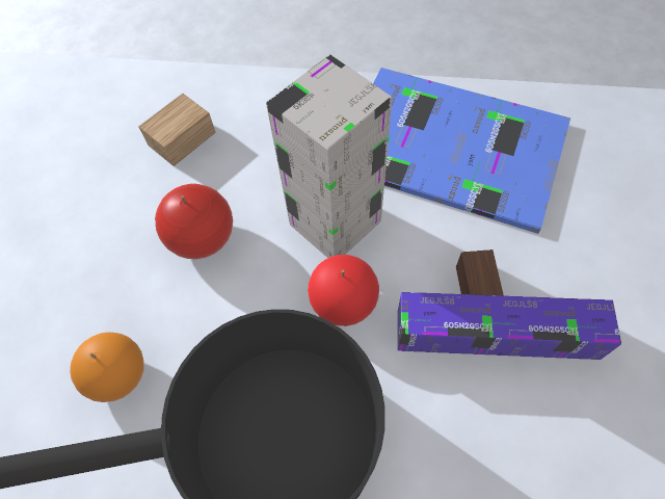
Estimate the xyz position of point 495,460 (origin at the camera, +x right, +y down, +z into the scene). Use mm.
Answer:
(143, 185, 489)

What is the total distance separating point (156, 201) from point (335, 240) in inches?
8.87

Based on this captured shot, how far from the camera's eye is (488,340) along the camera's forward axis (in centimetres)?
49.6

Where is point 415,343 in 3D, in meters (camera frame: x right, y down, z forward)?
(0.077, 0.087, 0.515)

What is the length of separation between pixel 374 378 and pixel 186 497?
160 mm

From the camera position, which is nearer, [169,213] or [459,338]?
[459,338]

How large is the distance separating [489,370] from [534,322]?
65 mm

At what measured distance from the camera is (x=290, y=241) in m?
0.60

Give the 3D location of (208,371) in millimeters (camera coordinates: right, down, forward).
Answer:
(-109, 107, 487)

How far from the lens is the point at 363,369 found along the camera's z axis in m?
0.46

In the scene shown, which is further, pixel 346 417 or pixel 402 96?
pixel 402 96

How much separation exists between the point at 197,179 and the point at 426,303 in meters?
0.30

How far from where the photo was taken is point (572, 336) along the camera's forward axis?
490mm

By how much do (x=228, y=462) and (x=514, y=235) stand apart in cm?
36.7

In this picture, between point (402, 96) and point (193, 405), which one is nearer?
point (193, 405)

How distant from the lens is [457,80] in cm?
70.1

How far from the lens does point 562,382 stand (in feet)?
1.70

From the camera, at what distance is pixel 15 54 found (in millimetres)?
748

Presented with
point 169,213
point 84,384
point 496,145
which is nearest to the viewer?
point 84,384

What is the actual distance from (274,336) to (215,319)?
8.6cm

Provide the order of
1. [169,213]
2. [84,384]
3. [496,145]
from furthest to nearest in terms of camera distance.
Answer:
[496,145], [169,213], [84,384]

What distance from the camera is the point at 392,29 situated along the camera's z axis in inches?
68.10

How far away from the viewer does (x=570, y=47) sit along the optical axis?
5.477 ft
